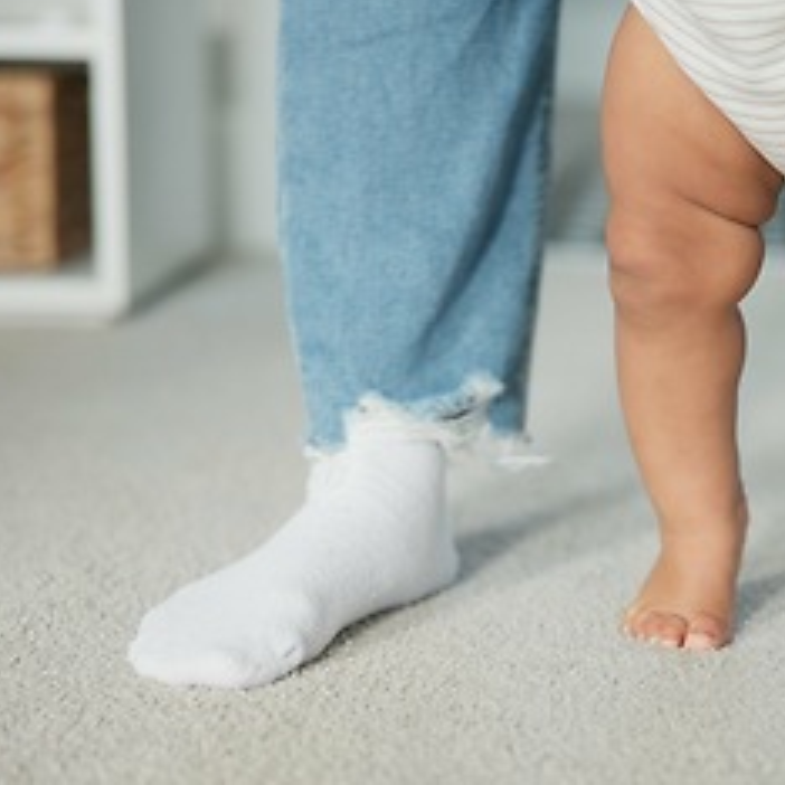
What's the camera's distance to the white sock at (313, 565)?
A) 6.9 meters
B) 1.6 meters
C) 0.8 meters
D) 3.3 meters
B) 1.6 meters
